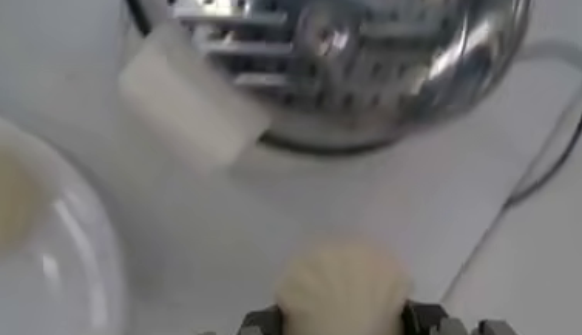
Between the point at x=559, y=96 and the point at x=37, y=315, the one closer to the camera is the point at x=37, y=315.
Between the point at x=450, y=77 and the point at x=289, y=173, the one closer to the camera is the point at x=450, y=77.
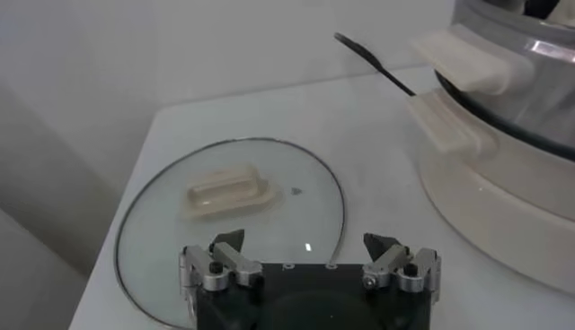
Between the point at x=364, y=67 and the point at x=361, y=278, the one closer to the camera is the point at x=361, y=278.
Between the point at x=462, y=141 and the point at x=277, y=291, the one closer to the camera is the point at x=277, y=291.
